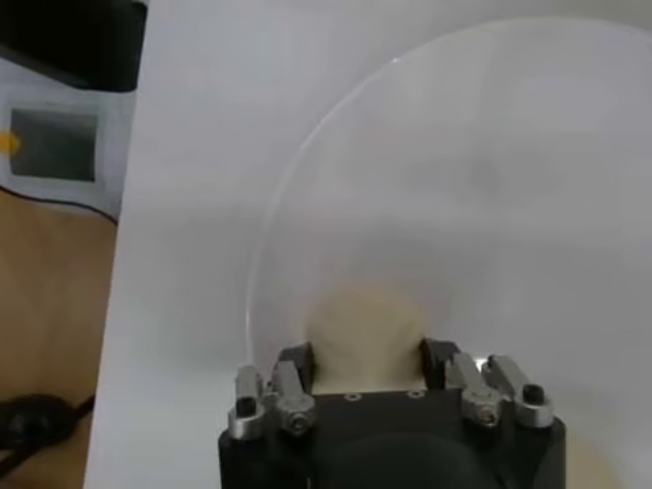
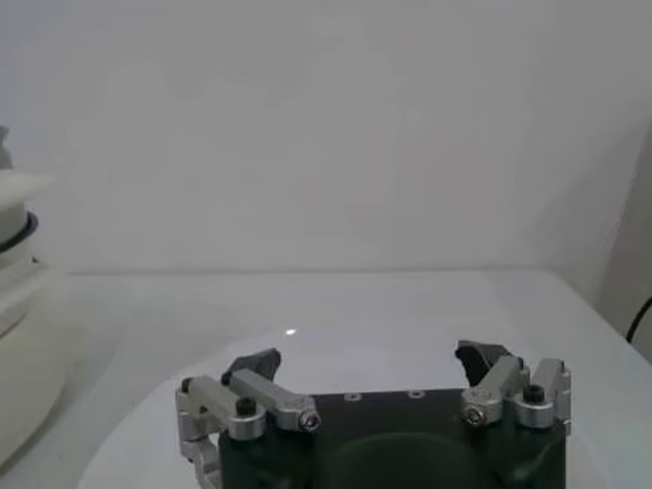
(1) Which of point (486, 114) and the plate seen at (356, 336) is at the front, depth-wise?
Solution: plate seen at (356, 336)
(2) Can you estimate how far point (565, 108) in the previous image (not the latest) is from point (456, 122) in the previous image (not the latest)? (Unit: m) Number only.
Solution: 0.061
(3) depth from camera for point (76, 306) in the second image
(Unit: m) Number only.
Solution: 0.559
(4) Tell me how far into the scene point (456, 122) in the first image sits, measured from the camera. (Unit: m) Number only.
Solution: 0.240
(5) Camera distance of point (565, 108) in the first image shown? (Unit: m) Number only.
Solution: 0.236
